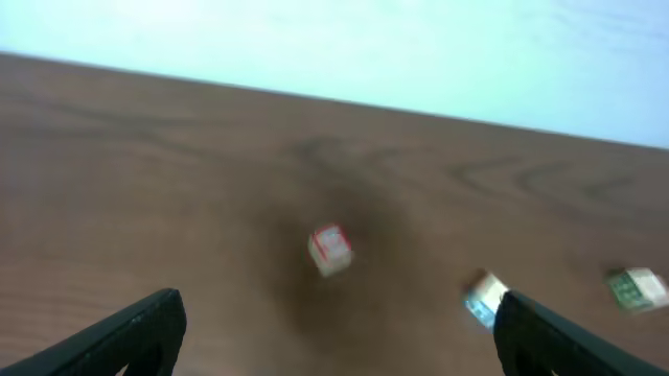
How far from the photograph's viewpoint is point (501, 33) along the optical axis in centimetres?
41.4

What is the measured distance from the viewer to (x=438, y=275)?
353 mm

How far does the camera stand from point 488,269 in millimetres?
366

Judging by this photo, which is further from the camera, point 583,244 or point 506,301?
point 583,244

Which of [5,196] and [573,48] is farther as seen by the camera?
[573,48]

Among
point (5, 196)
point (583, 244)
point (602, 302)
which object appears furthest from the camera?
point (583, 244)

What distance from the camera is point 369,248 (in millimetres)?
357

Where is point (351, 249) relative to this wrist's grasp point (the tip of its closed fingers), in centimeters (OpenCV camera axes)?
(1.6, 2.9, 25.8)

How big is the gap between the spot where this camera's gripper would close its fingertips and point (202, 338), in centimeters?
23.9

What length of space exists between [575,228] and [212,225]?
1.407 feet

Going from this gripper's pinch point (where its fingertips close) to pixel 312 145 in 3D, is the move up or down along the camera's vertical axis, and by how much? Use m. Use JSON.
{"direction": "up", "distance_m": 0.087}

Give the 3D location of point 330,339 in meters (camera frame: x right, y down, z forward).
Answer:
(-0.006, 0.135, 0.301)

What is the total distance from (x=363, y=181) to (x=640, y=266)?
34.7 cm

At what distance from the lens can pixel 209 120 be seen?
1.376ft

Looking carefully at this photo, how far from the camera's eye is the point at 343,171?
408mm

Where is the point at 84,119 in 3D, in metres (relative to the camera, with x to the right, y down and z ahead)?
(-0.294, -0.080, 0.389)

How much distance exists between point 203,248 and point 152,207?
0.072 metres

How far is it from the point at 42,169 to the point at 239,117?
0.693 feet

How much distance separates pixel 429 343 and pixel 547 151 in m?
0.345

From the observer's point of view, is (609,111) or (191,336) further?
(609,111)

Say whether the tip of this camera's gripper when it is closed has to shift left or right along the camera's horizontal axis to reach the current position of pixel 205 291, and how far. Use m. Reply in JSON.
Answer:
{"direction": "left", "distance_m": 0.118}

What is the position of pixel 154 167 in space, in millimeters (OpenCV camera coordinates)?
(-200, -23, 369)

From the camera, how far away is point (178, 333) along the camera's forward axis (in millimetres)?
93

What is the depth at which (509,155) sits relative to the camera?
1.550ft

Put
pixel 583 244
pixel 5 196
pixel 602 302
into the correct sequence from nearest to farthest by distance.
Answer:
pixel 5 196
pixel 602 302
pixel 583 244

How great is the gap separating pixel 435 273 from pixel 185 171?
0.290 m

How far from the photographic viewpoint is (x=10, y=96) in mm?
391
